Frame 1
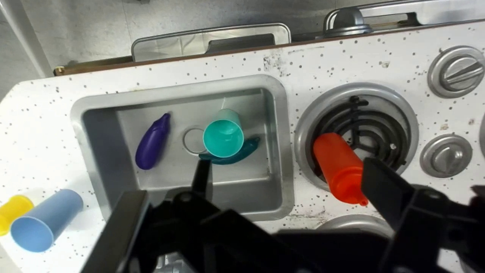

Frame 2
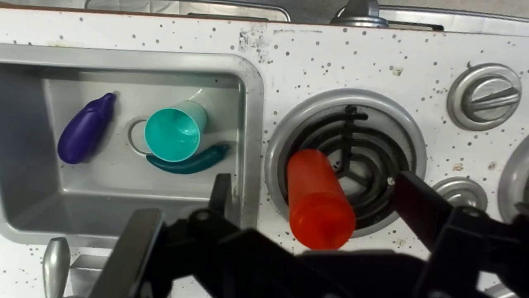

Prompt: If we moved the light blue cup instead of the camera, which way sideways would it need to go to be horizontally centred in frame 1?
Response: right

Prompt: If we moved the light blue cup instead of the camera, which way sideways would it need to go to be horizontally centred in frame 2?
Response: right

